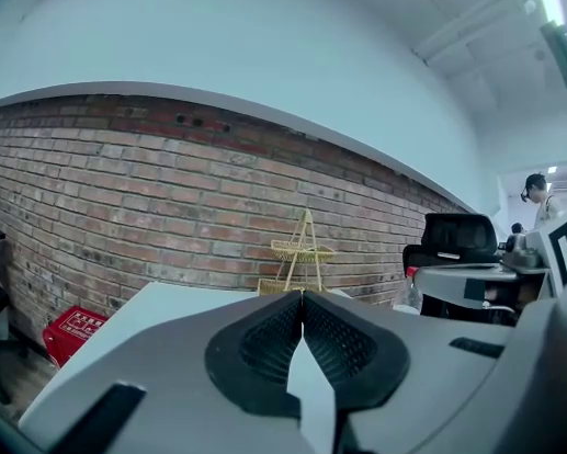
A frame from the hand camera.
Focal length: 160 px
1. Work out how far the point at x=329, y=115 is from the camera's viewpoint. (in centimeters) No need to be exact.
Its depth is about 56 centimeters.
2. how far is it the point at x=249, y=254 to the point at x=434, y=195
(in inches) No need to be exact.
Straight line: 57 inches.
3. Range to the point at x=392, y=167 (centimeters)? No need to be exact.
It's about 77 centimeters away.
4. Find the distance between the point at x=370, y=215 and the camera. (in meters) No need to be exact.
It's about 0.81 meters away.
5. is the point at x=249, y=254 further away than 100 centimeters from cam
No
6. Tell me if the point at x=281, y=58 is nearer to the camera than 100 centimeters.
Yes
